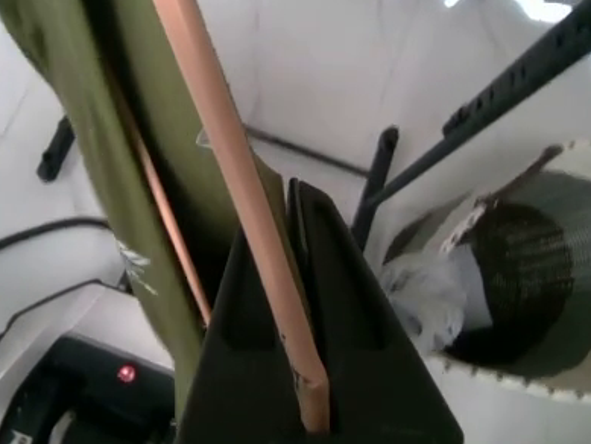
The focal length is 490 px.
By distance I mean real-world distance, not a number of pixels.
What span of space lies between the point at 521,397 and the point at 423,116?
67.3cm

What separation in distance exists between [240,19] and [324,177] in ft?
1.50

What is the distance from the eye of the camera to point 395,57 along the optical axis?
1.24m

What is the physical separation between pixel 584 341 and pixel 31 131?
1.20 metres

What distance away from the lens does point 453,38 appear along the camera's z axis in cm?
126.5

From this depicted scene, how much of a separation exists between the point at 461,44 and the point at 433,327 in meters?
0.90

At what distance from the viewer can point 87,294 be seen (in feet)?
2.69

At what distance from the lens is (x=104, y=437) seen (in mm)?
811

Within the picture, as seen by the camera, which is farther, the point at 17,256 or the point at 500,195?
the point at 17,256

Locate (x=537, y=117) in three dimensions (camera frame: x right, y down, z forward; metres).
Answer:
(0.588, -0.256, 1.257)

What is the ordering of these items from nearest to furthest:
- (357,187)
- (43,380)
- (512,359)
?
(43,380)
(512,359)
(357,187)

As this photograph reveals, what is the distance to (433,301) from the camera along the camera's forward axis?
632 millimetres

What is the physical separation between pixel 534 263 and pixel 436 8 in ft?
2.21

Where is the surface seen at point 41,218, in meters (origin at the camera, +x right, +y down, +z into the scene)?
(-0.580, -0.008, 1.061)

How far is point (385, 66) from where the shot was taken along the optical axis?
1232mm

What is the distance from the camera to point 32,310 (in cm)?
82.0

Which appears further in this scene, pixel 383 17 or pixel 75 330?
pixel 383 17

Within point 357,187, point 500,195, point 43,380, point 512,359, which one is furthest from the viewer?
point 357,187

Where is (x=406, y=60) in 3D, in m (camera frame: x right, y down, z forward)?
(0.272, -0.403, 1.241)

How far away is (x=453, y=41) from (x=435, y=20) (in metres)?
0.07

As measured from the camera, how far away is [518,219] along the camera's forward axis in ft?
3.52

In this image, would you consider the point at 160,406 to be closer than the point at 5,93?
Yes

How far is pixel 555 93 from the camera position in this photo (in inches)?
50.18
